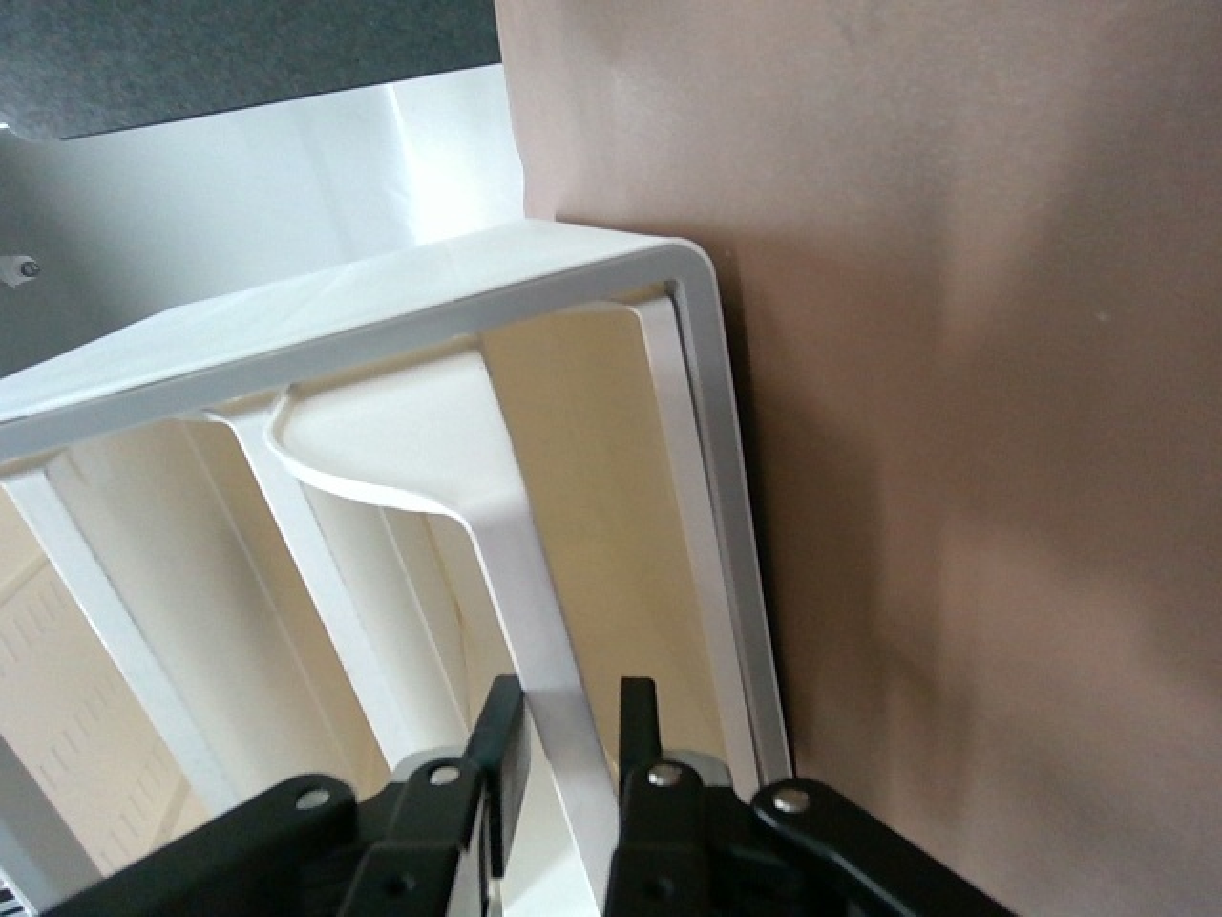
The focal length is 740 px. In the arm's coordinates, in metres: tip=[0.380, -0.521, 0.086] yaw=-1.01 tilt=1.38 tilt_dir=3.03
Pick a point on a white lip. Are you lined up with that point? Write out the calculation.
White lip: at (512, 554)
Going straight down, the gripper lands at: (570, 746)
Gap right in the image ≈ -0.031 m
Gap up in the image ≈ 0.036 m
Image right, in the arm's axes = (cos(yaw), sin(yaw)) = (cos(-1.01), sin(-1.01)) = (0.532, -0.847)
Image up, in the arm's axes = (-sin(yaw), cos(yaw)) = (0.847, 0.532)
Move = gap right × image right + gap up × image up = -0.031 × (0.532, -0.847) + 0.036 × (0.847, 0.532) = (0.014, 0.045) m
Goal = tip + move = (0.380, -0.521) + (0.014, 0.045) = (0.394, -0.476) m
Length of the move = √(0.014² + 0.045²) = 0.047 m
Lined up (within 0.02 m)? 0.047 ≥ 0.02, so no
